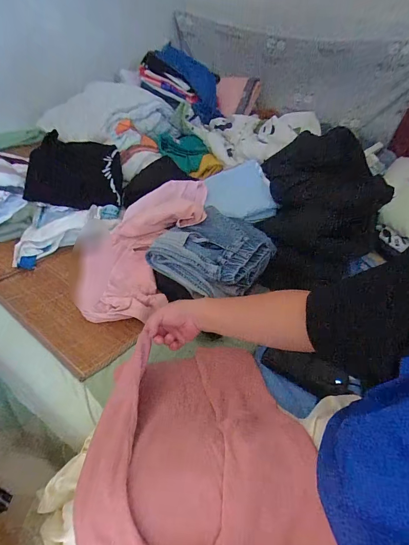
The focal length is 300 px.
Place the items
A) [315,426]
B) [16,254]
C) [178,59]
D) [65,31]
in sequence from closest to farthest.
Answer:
[315,426], [16,254], [65,31], [178,59]

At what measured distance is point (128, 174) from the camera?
1079mm

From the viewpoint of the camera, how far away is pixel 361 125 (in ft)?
5.95

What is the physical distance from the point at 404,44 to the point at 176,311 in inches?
74.40

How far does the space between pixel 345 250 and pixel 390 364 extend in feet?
1.40

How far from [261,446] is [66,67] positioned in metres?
1.50

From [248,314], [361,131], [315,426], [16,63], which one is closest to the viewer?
[315,426]

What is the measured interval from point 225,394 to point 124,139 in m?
1.04

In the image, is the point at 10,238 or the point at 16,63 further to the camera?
the point at 16,63

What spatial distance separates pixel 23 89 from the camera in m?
1.26

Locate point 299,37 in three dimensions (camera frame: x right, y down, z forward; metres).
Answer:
(0.417, -1.024, 1.324)

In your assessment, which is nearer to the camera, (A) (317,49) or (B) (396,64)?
(A) (317,49)

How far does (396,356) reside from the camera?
0.50m

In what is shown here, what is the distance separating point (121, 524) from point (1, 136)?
1.61 meters

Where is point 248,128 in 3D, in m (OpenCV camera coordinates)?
(0.188, -0.616, 1.291)

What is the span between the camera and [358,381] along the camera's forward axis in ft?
1.67

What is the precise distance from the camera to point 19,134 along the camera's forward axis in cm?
137.3

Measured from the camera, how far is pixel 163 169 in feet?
3.15

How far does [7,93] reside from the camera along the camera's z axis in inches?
49.67

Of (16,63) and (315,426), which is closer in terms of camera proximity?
(315,426)

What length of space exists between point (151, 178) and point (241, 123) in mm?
616

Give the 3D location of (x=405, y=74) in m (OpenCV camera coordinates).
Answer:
(1.137, -1.118, 1.694)

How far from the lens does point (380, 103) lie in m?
1.80
